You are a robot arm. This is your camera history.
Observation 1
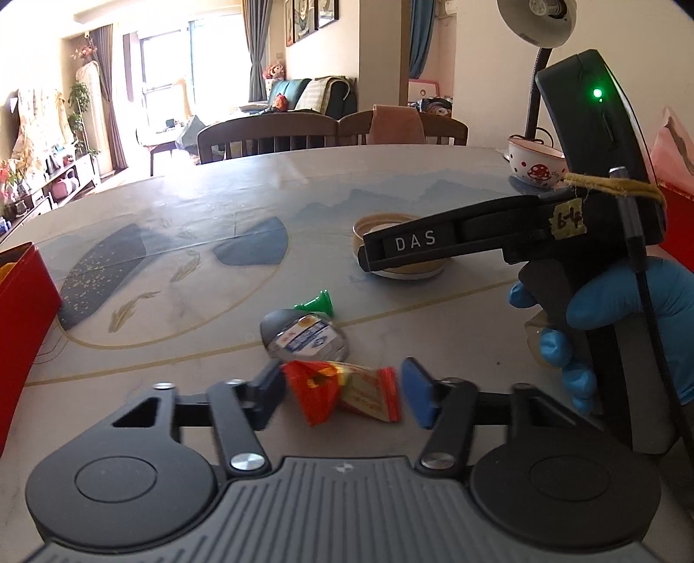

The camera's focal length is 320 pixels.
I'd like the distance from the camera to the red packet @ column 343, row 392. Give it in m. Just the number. 0.146
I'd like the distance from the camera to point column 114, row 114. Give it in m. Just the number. 3.066
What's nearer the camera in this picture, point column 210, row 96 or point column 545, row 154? point column 545, row 154
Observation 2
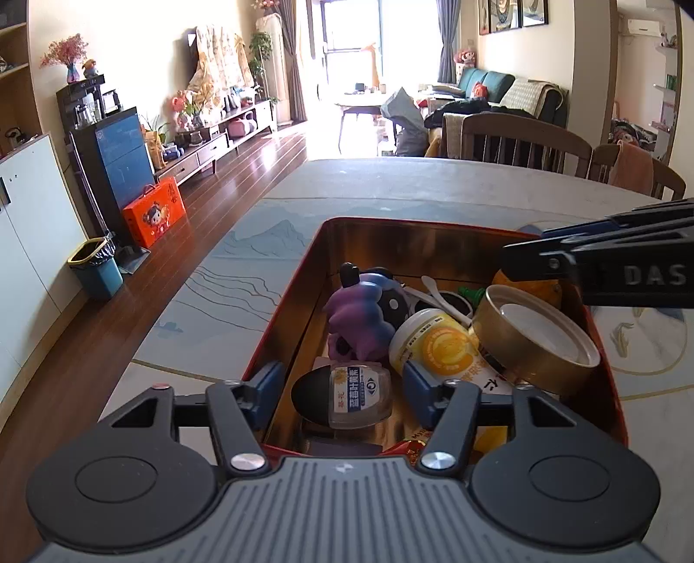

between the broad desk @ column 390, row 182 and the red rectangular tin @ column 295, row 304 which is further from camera broad desk
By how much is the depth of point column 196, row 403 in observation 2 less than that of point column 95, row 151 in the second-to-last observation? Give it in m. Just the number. 2.946
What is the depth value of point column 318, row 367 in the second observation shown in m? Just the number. 0.193
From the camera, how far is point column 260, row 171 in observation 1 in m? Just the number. 0.466
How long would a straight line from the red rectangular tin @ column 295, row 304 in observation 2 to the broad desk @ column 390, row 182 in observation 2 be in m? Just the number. 0.320
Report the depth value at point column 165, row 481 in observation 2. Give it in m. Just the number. 0.046
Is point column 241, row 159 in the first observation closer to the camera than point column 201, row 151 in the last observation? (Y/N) Y
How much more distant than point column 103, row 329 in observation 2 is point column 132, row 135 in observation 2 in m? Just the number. 0.311
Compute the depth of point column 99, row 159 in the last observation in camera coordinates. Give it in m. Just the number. 1.392
